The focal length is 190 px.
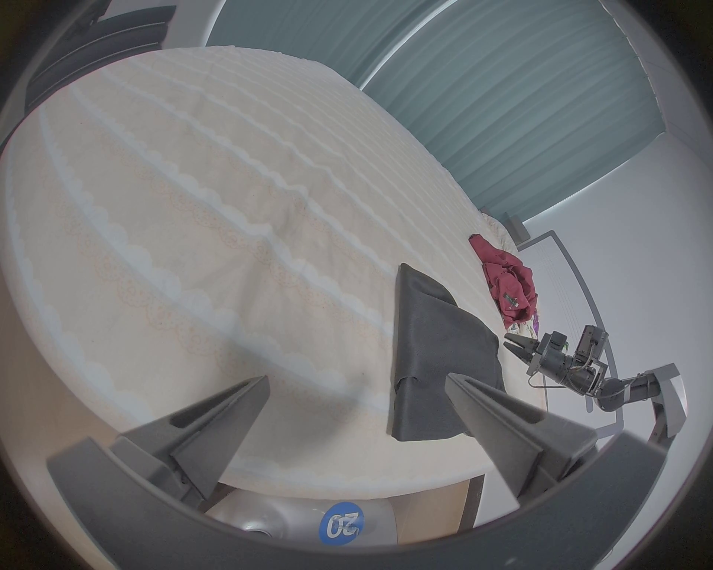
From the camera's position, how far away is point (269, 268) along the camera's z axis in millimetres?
151

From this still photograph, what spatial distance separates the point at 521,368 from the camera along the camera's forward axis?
1.734 feet

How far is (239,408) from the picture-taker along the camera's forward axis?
0.213 feet

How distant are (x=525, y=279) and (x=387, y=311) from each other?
0.662m

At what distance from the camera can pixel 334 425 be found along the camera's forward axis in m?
0.128

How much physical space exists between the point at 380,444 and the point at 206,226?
0.236 m

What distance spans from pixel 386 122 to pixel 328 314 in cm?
92.9

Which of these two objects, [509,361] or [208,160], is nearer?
[208,160]

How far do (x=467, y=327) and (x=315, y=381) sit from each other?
0.228 metres

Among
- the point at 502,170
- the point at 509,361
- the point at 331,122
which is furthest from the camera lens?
the point at 502,170

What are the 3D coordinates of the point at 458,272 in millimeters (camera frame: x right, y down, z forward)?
(232, -31, 405)

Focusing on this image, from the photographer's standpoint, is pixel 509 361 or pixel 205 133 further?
pixel 509 361

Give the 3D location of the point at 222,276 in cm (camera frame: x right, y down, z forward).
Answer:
(-9.7, -0.7, 12.4)

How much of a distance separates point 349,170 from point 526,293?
27.31 inches

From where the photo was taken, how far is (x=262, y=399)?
3.42 inches

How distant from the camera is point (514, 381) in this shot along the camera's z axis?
0.438 metres

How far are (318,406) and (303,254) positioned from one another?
13.1cm

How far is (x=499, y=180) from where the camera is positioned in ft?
4.193

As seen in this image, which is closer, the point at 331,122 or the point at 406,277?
the point at 406,277

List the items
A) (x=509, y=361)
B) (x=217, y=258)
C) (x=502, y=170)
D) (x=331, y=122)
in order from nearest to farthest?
(x=217, y=258)
(x=331, y=122)
(x=509, y=361)
(x=502, y=170)

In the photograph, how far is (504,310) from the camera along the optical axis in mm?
504

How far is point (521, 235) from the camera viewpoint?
138.7 cm

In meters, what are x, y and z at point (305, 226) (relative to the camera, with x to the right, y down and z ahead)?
(-0.052, -0.062, 0.193)
